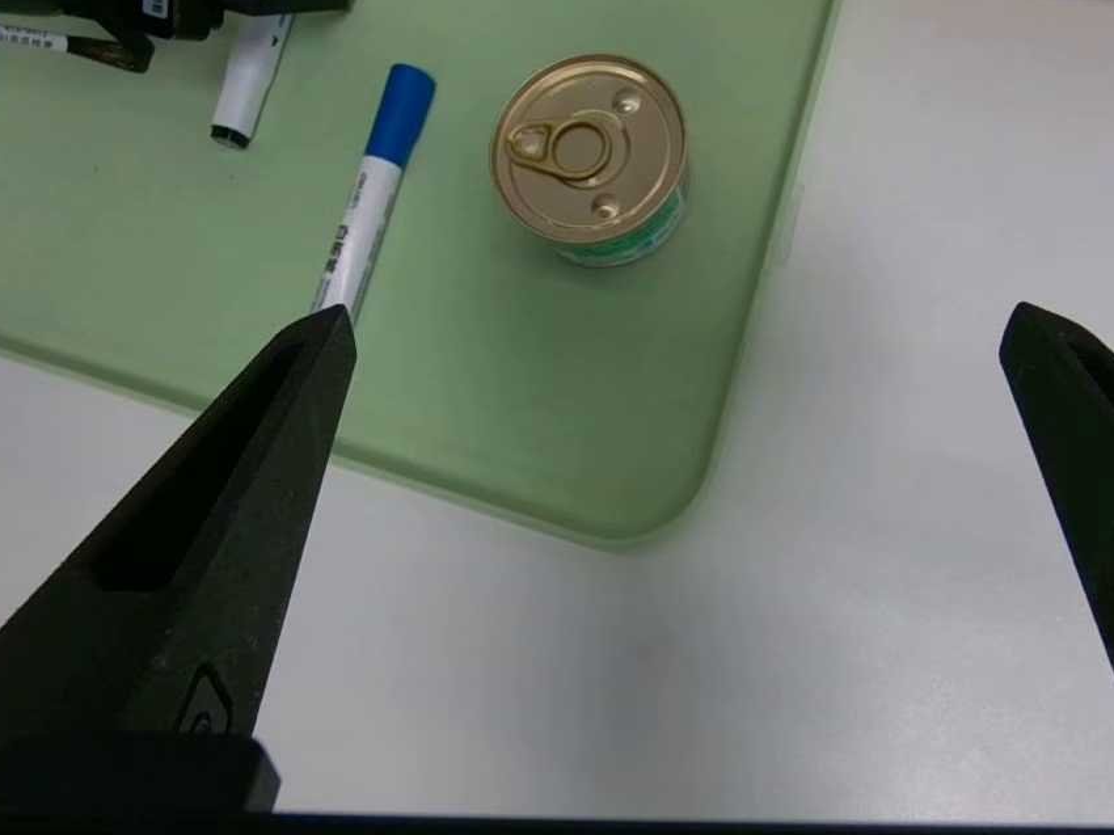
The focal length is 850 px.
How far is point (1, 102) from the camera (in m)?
0.382
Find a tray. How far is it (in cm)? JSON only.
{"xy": [102, 247], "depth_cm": 35.8}
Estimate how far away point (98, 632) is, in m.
0.068
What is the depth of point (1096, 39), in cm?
28.8
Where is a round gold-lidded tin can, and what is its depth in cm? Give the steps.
Position in the image: (591, 135)
Edge pixels: (590, 55), (590, 265)
Size in pixels = 265 - 55 = 210 px
Actual size ≈ 7.0 cm
Distance = focal length × actual size / size in pixels = 850 × 7.0 / 210 = 28.3 cm
